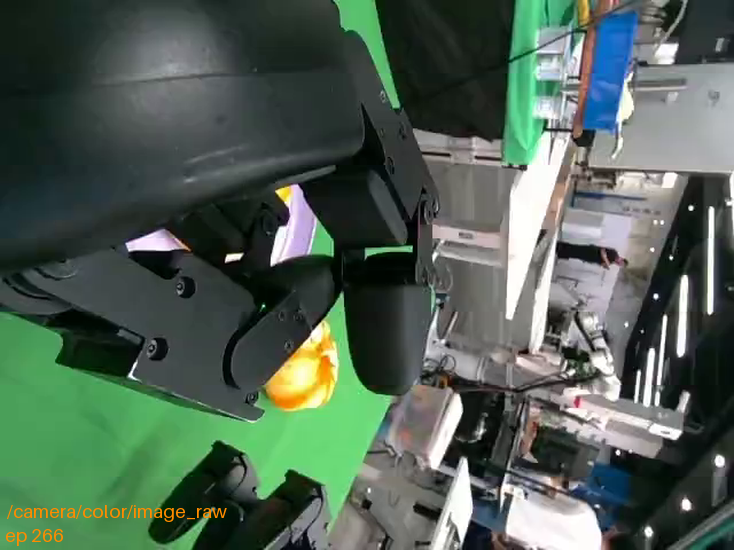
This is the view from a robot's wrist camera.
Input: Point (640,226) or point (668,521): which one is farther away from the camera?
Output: Point (640,226).
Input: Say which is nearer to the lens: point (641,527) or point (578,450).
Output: Point (578,450).
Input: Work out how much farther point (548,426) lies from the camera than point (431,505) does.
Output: 1.57 m.
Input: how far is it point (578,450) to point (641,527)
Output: 2.67 m.
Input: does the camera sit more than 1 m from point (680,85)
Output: Yes.
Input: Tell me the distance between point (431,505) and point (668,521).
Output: 4.21 m.
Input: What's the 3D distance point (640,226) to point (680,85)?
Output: 4.86 m.
